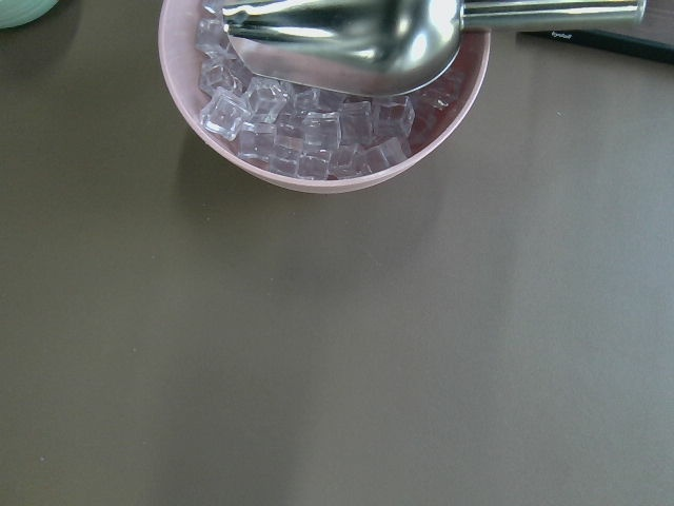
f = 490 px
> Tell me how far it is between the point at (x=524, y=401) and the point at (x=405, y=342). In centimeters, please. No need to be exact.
roughly 9 cm
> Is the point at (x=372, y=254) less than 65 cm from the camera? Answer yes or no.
Yes.
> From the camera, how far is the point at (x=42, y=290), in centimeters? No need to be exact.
The point at (x=42, y=290) sits about 36 cm away.
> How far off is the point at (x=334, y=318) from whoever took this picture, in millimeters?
Depth: 355 mm.
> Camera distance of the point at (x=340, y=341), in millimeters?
Somewhere near 352 mm.
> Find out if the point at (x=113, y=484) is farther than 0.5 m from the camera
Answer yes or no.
No.
